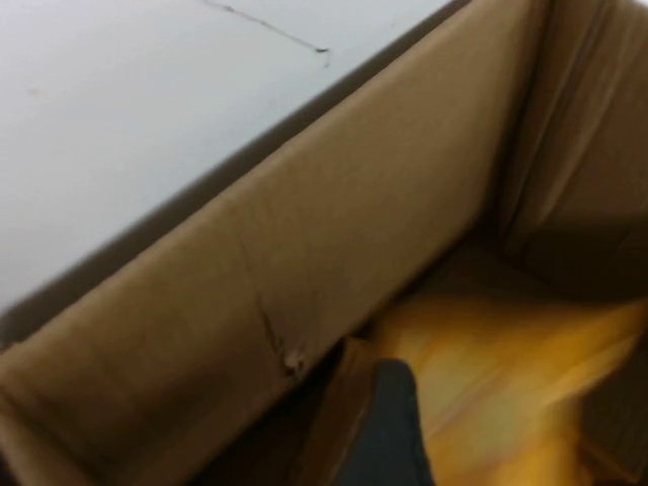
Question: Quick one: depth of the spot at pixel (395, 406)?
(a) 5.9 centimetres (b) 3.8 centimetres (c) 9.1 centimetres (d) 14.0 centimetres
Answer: c

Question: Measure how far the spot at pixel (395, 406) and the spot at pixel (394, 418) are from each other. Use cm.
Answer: 0.3 centimetres

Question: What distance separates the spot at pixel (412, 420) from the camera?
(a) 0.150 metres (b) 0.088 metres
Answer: b

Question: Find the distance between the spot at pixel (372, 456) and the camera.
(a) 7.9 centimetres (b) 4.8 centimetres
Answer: a

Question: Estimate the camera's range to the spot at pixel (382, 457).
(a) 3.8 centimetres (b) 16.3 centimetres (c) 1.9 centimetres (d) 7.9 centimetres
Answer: d

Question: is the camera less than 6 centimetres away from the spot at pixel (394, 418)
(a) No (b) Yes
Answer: a

